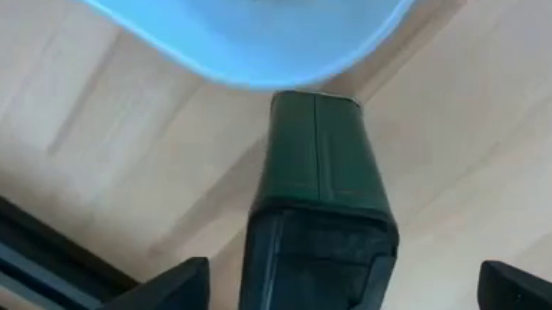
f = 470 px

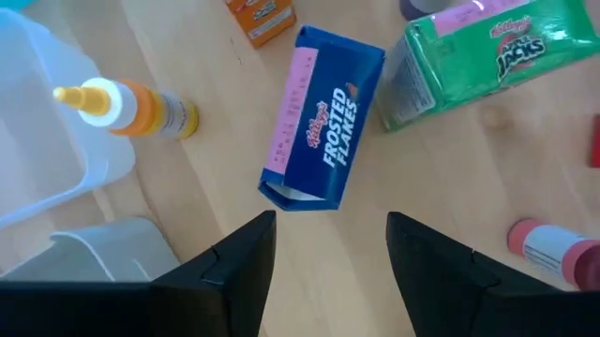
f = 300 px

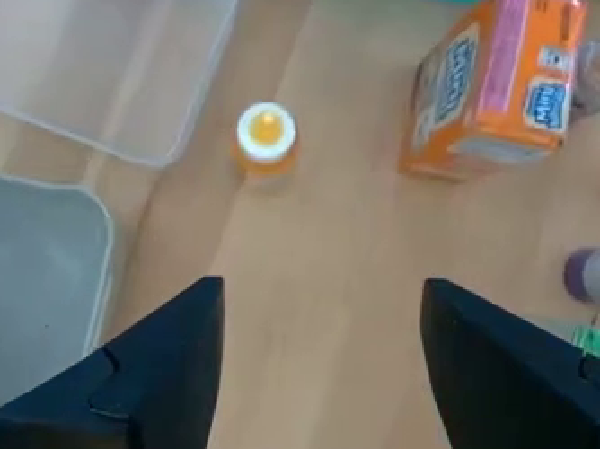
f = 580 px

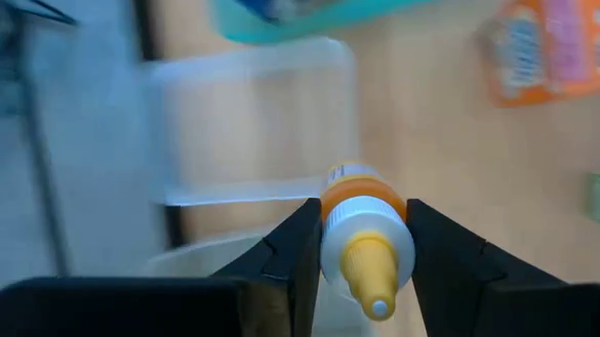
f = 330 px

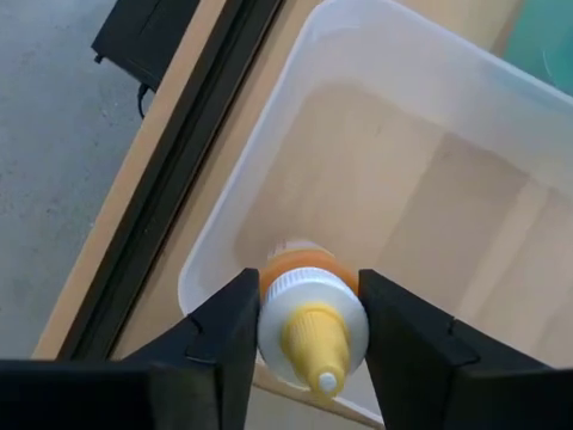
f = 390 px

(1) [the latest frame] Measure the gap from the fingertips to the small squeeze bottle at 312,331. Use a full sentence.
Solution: Measured at the fingertips, my distance to the small squeeze bottle at 312,331 is 2.6 centimeters.
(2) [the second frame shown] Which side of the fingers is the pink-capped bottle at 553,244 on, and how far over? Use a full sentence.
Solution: Centering the tool tip on the pink-capped bottle at 553,244 calls for a sideways translation of 16.1 centimeters right.
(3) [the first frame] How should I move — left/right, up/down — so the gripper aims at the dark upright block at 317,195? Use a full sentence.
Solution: Depth aside, aligning with the dark upright block at 317,195 needs a move of 0.6 centimeters left and 2.3 centimeters up.
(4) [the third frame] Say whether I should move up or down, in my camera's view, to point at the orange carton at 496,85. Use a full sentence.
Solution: To aim directly at the orange carton at 496,85, the end effector must shift, in its own camera frame, up.
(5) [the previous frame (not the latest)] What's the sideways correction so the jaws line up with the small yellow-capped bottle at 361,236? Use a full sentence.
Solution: Taken left-right from the claw, the small yellow-capped bottle at 361,236 is located 0.2 centimeters left.
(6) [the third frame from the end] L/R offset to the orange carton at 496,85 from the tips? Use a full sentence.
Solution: To be in line with the orange carton at 496,85, the fingertips should slide 8.7 centimeters right.
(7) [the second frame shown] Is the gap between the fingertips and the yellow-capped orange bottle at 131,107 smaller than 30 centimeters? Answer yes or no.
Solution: Yes
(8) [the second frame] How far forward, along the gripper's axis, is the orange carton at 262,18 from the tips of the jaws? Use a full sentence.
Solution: The approach depth from the fingertips to the orange carton at 262,18 is about 13.5 centimeters.
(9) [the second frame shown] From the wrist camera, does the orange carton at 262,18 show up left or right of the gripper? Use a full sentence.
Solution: The lateral correction needed for the orange carton at 262,18 is to the left.
